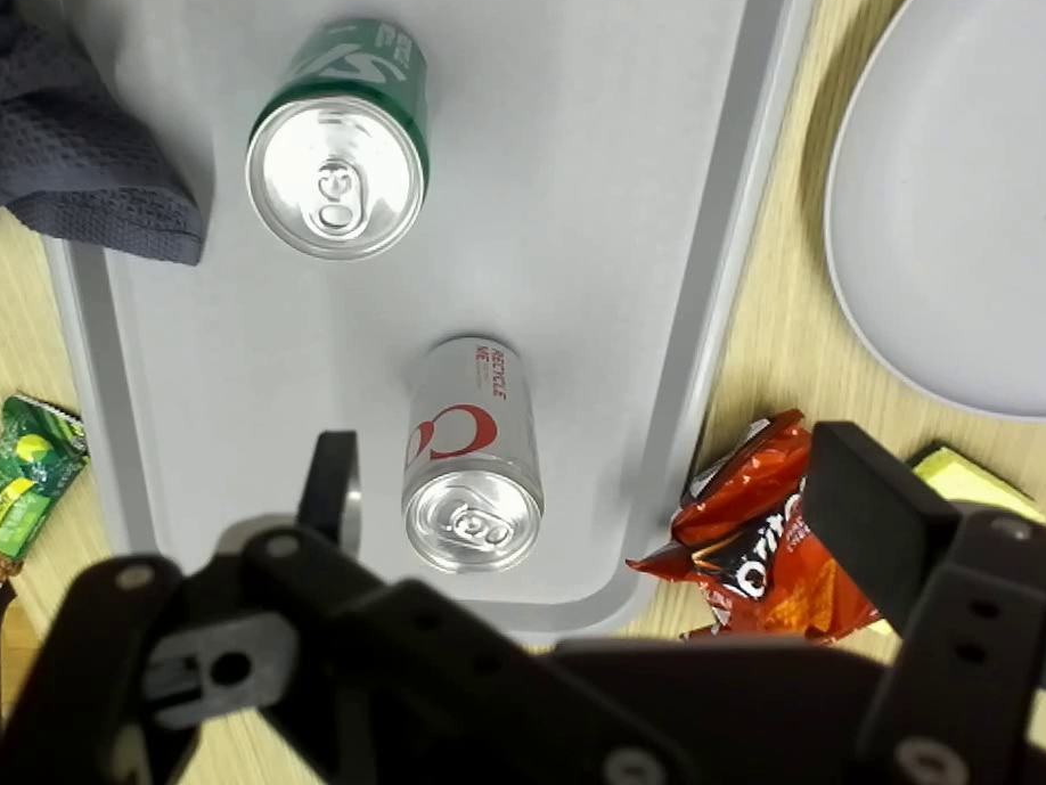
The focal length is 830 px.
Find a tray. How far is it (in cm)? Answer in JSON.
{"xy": [609, 80], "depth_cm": 33.6}
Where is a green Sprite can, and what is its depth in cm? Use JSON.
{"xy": [335, 145], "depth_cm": 24.6}
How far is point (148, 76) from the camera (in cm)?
34.0
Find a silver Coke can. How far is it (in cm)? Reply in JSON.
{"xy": [472, 473], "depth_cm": 31.3}
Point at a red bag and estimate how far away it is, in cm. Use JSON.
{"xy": [745, 549], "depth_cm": 37.9}
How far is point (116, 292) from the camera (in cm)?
39.3
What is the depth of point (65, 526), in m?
0.477
